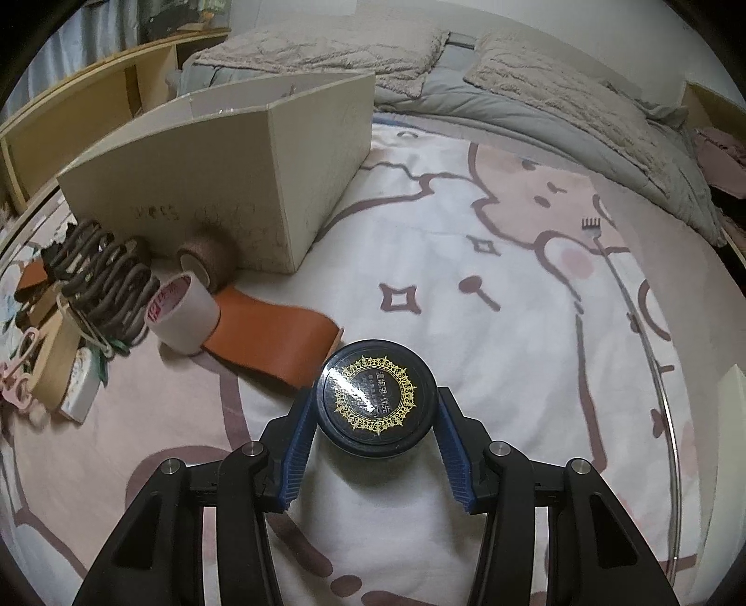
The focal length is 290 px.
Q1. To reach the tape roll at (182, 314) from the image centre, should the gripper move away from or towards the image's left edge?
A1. Towards

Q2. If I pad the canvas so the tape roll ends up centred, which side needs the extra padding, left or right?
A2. Left

